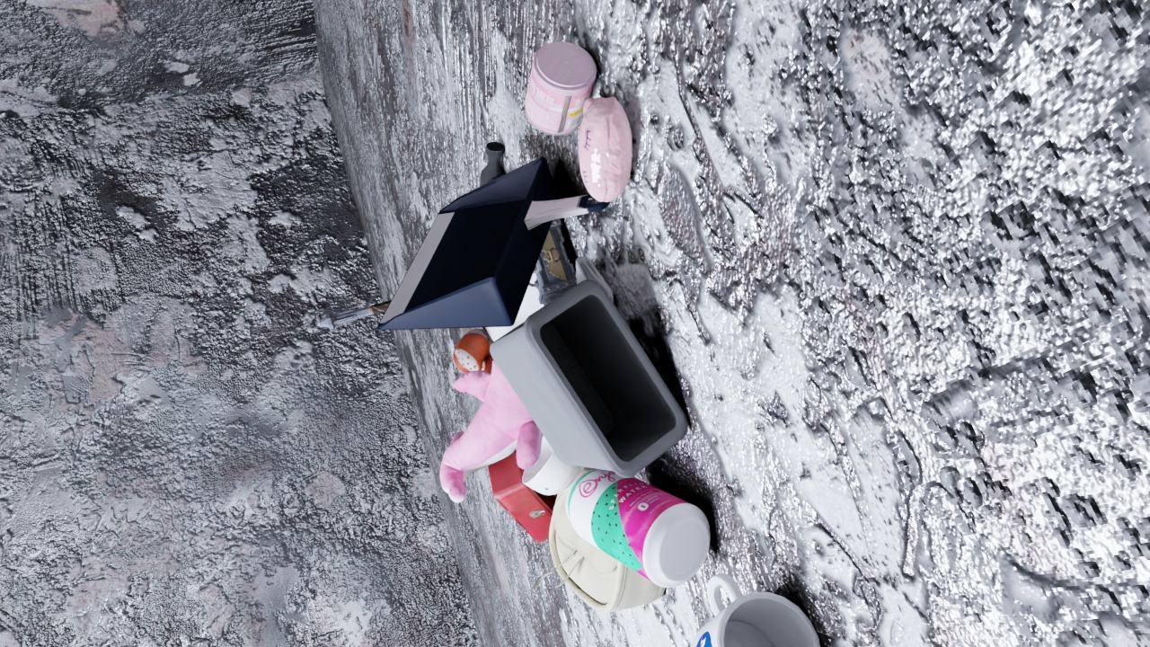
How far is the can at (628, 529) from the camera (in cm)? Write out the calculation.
Opposite edges: (573, 481), (703, 562)
True size ≈ 16.7 cm
Size in the image = √((703 − 573)² + (562 − 481)²) = 153 px
Focal length ≈ 820 px
Distance = focal length × true size / size in the image = 820 × 16.7 / 153 = 89.5 cm
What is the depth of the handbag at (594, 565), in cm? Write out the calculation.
Opposite edges: (557, 494), (651, 602)
True size ≈ 18.7 cm
Size in the image = √((651 − 557)² + (602 − 494)²) = 143 px
Distance = focal length × true size / size in the image = 820 × 18.7 / 143 = 107.2 cm
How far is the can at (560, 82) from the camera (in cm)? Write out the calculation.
Opposite edges: (560, 41), (560, 135)
True size ≈ 9.9 cm
Size in the image = 135 − 41 = 94 px
Distance = focal length × true size / size in the image = 820 × 9.9 / 94 = 86.4 cm
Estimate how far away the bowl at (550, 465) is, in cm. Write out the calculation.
Opposite edges: (542, 438), (581, 471)
True size ≈ 6.7 cm
Size in the image = √((581 − 542)² + (471 − 438)²) = 51 px
Distance = focal length × true size / size in the image = 820 × 6.7 / 51 = 107.7 cm
